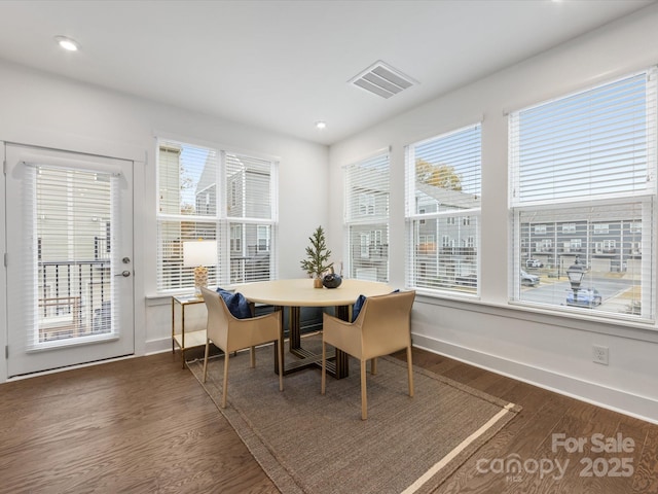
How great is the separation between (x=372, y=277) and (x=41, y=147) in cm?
376

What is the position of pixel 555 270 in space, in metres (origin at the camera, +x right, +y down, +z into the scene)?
(1.88, 0.19, 2.47)

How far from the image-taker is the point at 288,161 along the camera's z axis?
14.1 feet

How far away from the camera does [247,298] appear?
7.98 feet

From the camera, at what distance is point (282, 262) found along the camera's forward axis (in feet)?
13.9

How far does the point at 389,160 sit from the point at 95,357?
12.8 feet

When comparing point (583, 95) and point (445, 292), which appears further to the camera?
point (445, 292)

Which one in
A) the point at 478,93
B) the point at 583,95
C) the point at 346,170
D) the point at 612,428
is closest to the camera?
the point at 612,428

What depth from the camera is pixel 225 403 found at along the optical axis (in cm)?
222

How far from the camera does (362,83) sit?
2.94 m

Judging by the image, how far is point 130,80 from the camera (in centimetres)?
288

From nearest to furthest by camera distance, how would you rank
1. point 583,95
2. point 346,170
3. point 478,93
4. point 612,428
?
point 612,428
point 583,95
point 478,93
point 346,170

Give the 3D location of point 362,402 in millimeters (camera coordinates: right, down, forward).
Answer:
(228, 1062, 2033)

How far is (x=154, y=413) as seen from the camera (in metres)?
2.14

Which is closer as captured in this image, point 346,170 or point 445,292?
point 445,292

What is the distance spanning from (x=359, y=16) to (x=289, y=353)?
9.90ft

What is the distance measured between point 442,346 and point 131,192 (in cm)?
369

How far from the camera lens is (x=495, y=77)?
2773 millimetres

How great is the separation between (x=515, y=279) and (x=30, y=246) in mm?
4401

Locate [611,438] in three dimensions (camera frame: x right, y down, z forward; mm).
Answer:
(1736, 1179, 1834)

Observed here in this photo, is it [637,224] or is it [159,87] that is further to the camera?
[159,87]

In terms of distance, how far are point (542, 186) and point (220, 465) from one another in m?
3.08

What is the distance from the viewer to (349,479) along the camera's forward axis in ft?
5.02
